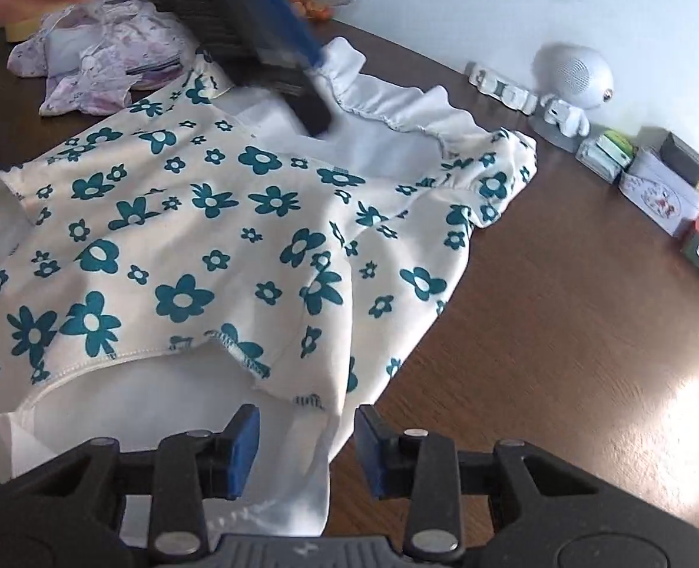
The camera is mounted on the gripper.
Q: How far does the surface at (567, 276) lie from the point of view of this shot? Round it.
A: Estimated at 29 cm.
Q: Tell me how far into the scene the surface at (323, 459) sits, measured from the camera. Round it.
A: The surface at (323, 459) sits about 15 cm away.
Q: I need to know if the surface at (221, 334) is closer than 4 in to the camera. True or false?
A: False
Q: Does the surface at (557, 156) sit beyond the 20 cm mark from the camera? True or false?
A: True
